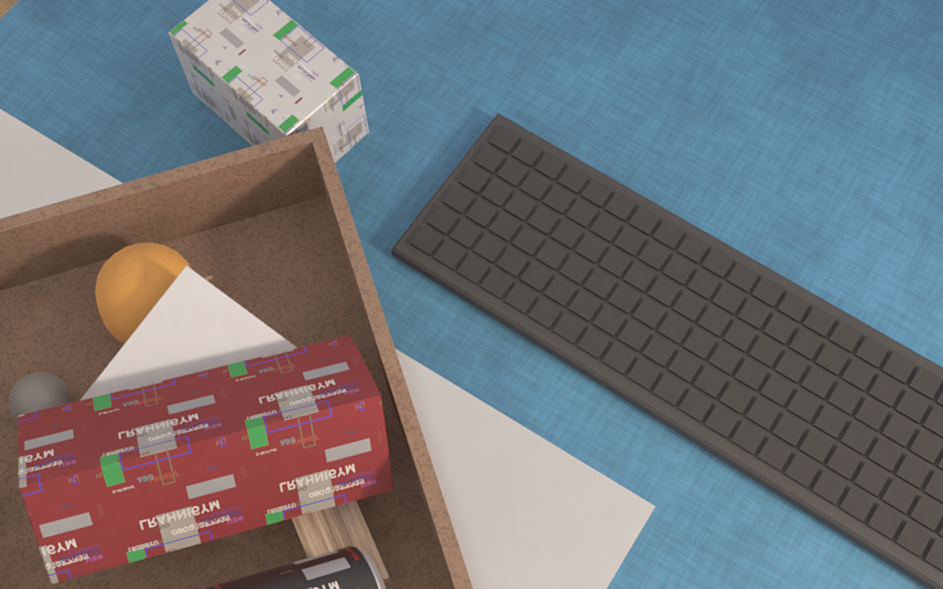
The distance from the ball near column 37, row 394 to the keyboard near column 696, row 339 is 0.418 m.
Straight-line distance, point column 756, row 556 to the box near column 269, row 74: 0.440 m.
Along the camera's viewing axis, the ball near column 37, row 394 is 0.763 m out.
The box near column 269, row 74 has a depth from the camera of 0.813 m.
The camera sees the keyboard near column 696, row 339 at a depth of 0.797 m.
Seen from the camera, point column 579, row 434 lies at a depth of 0.790 m.
